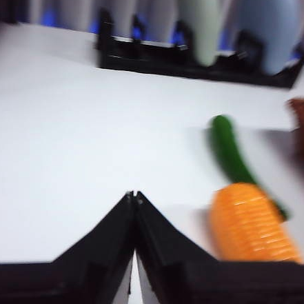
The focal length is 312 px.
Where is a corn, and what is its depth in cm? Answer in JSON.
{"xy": [253, 224], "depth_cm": 23.2}
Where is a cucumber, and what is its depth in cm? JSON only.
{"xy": [232, 156], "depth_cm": 35.4}
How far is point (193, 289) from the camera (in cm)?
5.2
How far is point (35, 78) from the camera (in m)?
0.467
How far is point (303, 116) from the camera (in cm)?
37.2
